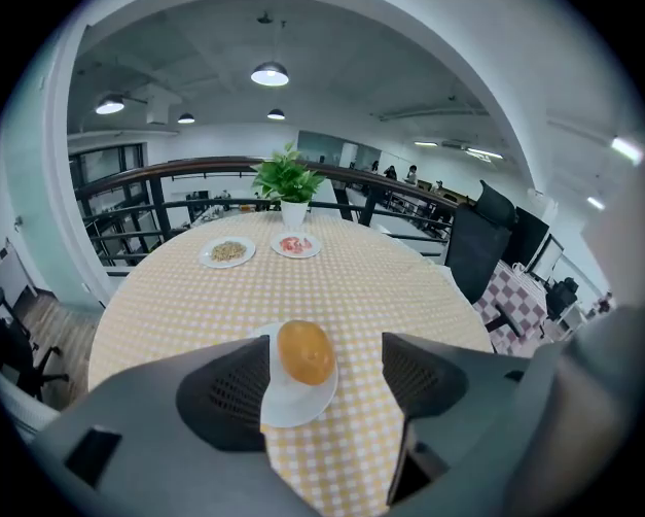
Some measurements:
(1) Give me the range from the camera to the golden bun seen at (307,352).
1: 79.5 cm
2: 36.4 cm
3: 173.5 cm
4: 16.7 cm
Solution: 4
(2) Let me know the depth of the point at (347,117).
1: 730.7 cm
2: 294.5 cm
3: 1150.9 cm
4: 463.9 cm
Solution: 4
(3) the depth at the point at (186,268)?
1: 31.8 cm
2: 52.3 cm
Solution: 1
